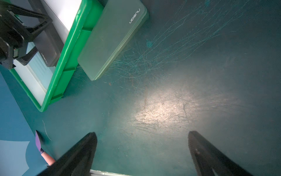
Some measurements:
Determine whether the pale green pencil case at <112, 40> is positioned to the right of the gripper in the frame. No.
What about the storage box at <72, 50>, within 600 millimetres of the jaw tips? Yes.
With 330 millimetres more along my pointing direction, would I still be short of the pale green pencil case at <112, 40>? No.
